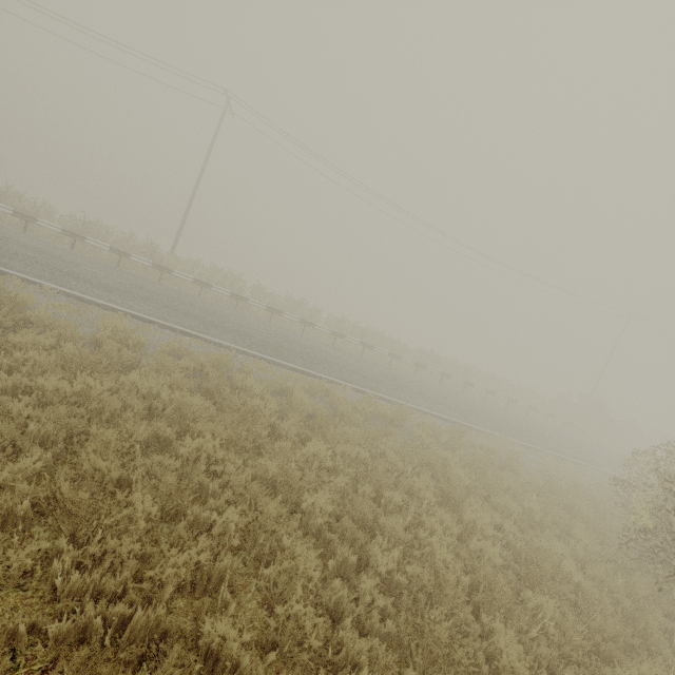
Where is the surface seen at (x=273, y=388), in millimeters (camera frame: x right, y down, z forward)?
(-1631, 1307, 8625)

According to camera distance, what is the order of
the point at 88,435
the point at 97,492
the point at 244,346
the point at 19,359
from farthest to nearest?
the point at 244,346 → the point at 19,359 → the point at 88,435 → the point at 97,492

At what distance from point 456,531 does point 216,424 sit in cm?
450

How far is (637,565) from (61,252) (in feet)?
69.8

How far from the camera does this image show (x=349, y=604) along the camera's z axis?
12.2 feet

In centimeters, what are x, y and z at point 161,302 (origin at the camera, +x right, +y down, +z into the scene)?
(-674, -136, 1295)

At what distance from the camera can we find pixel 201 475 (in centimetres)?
493

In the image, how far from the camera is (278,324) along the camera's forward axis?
2000 cm

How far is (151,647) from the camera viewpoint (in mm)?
2941

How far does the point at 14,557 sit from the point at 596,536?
11095mm

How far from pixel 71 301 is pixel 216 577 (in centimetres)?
970

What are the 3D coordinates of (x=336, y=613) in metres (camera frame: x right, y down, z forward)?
(-0.01, 3.19, 3.90)

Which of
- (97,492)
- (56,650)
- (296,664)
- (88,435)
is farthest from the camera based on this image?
(88,435)

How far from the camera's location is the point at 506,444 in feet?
47.9

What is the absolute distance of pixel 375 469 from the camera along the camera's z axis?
6.74 meters

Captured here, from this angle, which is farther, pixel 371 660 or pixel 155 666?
pixel 371 660

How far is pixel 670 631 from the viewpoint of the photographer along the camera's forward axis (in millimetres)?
6070

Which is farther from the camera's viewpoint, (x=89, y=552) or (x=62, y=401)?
(x=62, y=401)

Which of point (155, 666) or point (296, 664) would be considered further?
point (296, 664)

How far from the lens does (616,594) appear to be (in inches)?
215

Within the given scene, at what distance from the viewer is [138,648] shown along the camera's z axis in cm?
269
